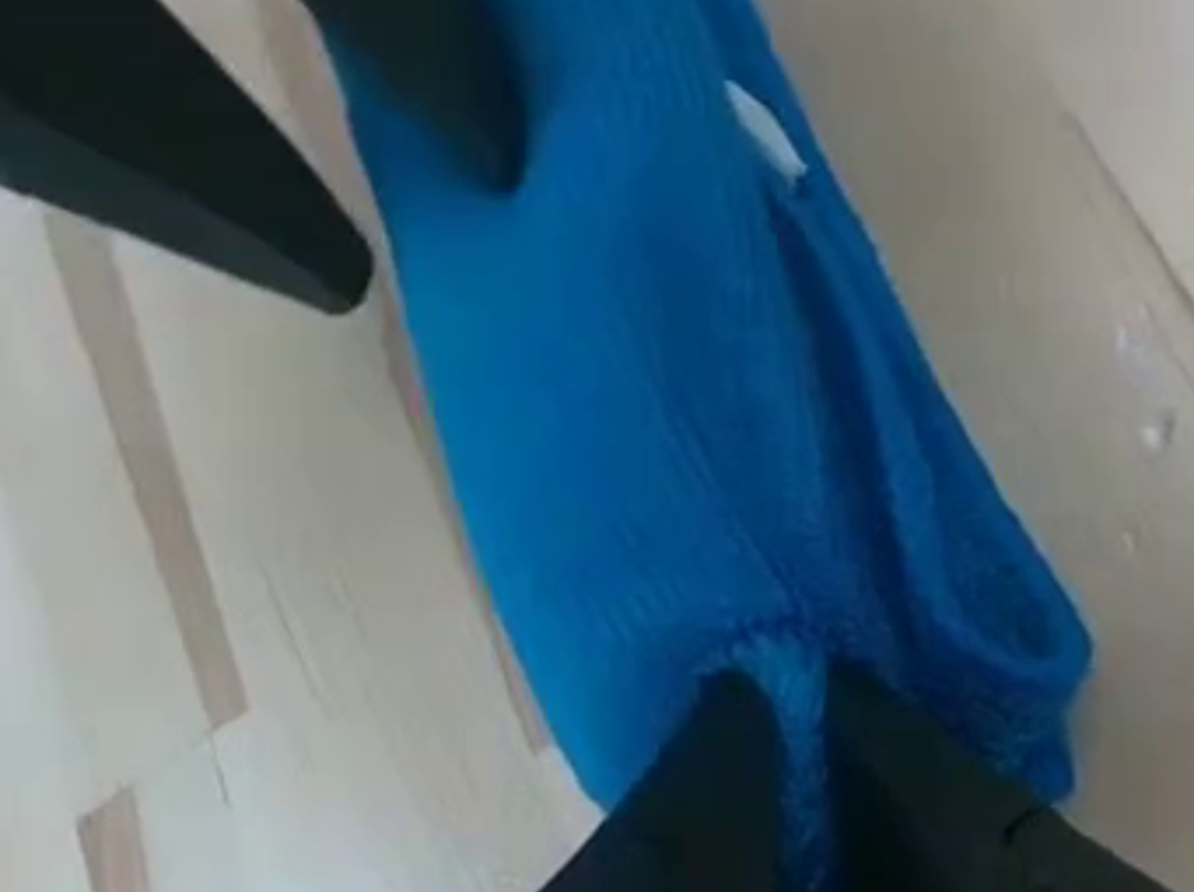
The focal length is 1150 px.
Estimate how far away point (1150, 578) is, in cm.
10.1
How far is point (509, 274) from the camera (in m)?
0.113
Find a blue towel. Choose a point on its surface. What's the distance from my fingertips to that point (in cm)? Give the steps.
Where the fingertips would meet: at (757, 712), depth: about 10.9 cm
Blue towel: at (733, 501), depth: about 10.1 cm
Ahead = object depth - fingertip depth = 10.1 - 10.9 = -0.8 cm
Right of the fingertips: about -0.3 cm
Down from the fingertips: about -2.0 cm
Distance = sqrt(ahead^2 + right^2 + down^2) = sqrt((-0.8)^2 + (-0.3)^2 + (-2.0)^2) = 2.2 cm
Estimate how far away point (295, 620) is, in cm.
14.7
